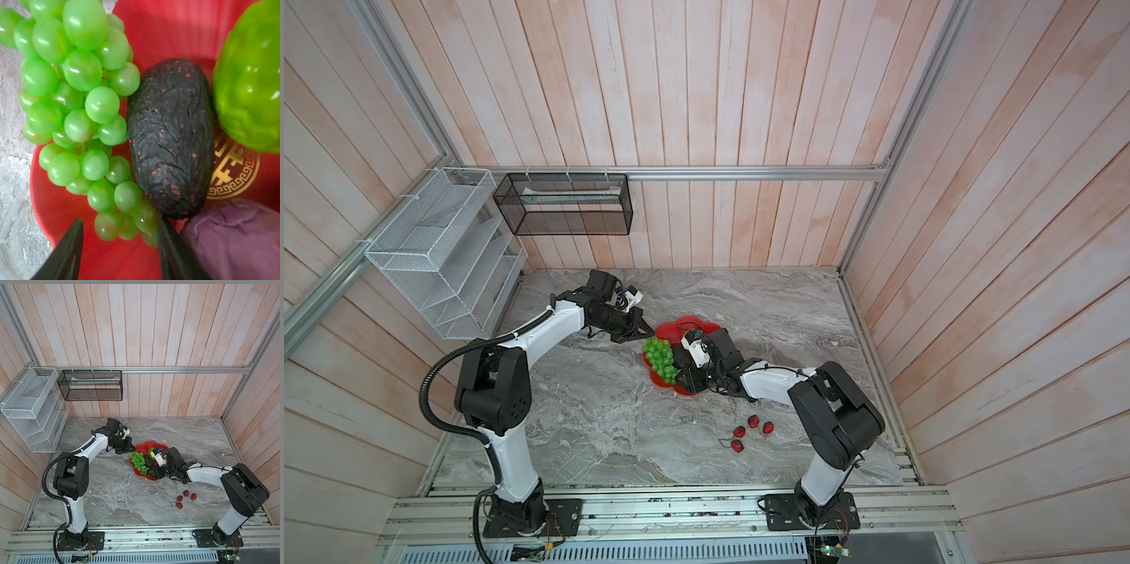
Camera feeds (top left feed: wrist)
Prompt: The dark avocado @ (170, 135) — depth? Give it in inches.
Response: 3.1 in

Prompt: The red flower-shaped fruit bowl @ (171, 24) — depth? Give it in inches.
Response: 4.9 in

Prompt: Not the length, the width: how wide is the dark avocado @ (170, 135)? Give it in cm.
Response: 4.4 cm

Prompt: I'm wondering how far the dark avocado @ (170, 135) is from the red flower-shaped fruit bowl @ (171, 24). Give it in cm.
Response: 9.7 cm

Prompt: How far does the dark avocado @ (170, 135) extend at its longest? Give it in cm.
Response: 8.6 cm

